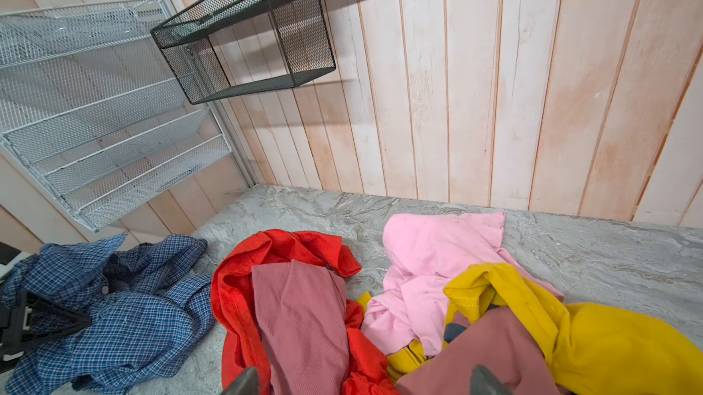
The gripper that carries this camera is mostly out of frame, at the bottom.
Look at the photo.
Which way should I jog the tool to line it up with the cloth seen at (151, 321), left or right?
Easy: left.
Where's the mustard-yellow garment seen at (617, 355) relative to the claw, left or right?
Easy: right.
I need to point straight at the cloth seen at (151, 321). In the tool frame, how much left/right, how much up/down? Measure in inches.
In gripper coordinates, pointing the fingers straight at the cloth seen at (151, 321) calls for a shift of 11.8in left and 7.7in down.
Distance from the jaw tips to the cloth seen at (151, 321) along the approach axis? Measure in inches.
Close to 8.9in.
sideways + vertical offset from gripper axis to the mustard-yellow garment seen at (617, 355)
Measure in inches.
Shift 7.7in right and 3.3in down.
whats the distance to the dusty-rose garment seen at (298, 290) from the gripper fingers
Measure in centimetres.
roughly 25.7cm
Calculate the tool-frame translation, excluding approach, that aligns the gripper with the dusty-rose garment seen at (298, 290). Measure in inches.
It's 3.1in left and 5.1in down in the gripper's frame.
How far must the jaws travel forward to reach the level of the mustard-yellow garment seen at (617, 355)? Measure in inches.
Approx. 3.0in.
